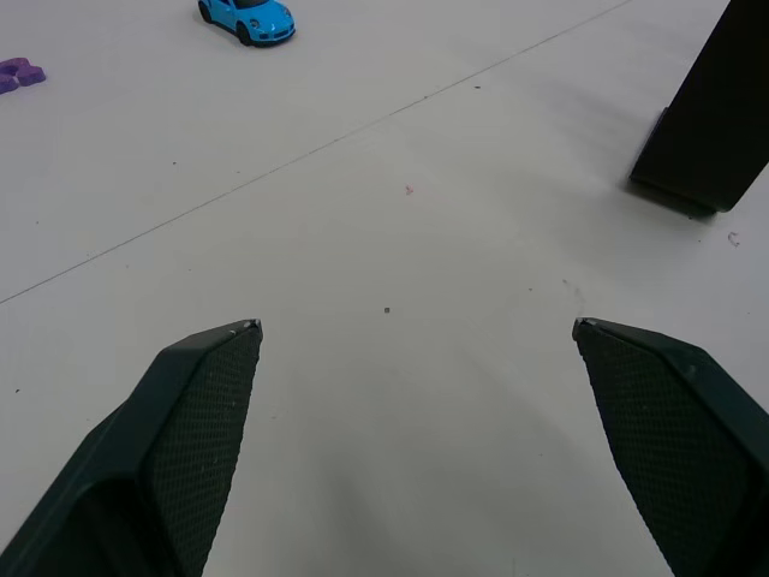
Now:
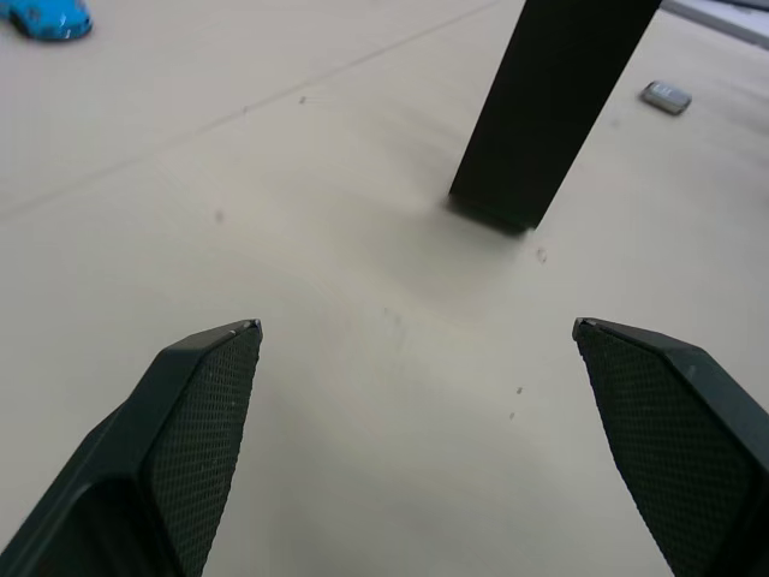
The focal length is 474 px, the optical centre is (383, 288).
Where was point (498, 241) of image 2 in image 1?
[684, 223]
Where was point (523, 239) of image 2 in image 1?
[712, 222]
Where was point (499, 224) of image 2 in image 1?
[685, 206]
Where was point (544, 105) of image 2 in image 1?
[760, 75]
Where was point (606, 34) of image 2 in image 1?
out of view
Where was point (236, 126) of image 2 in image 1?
[419, 111]
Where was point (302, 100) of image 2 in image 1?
[478, 86]
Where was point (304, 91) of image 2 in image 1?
[480, 78]
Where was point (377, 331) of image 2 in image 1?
[561, 301]
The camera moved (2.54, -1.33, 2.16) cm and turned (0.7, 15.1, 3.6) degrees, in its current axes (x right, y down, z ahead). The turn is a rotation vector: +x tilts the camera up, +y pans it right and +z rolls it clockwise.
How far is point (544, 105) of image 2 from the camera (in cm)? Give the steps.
Same point in image 1: (760, 75)
Lens distortion: too large to triangulate
Depth ~ 21.9 cm
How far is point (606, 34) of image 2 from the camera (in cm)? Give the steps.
Same point in image 1: out of view, so can't triangulate
Depth ~ 19.2 cm
